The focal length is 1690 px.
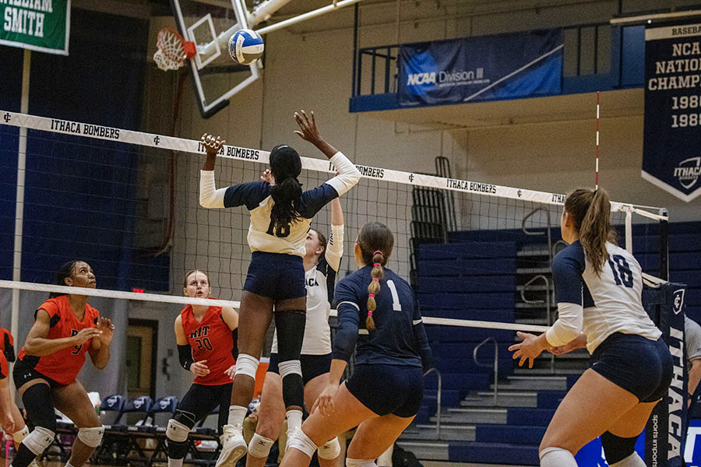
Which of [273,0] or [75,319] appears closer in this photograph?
[75,319]

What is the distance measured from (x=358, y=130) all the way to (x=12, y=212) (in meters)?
7.45

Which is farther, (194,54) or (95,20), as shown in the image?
(95,20)

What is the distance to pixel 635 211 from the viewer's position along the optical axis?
1436 cm

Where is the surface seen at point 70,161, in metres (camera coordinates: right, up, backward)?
(-4.56, 1.17, -27.60)

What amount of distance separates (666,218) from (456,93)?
38.4 feet

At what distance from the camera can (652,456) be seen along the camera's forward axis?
485 inches

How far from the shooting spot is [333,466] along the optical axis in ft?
36.4

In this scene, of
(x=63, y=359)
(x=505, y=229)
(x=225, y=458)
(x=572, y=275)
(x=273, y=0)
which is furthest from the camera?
(x=505, y=229)

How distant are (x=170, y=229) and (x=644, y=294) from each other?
1851cm

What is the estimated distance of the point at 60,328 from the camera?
492 inches

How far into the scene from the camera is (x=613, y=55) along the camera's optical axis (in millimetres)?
23932

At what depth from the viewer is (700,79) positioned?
22801 mm

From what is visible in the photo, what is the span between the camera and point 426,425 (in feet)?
82.0

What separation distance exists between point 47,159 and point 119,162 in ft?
6.28

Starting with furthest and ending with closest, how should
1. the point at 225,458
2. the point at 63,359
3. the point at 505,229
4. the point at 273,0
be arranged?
1. the point at 505,229
2. the point at 273,0
3. the point at 63,359
4. the point at 225,458

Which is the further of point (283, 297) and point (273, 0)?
point (273, 0)

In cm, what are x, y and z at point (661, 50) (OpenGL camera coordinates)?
(423, 248, -2302)

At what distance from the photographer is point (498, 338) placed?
85.9 feet

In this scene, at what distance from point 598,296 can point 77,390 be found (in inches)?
212

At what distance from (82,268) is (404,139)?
60.4 feet

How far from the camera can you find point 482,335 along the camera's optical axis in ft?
87.4

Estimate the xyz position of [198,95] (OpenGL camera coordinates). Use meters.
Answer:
(-2.16, 1.96, -24.08)
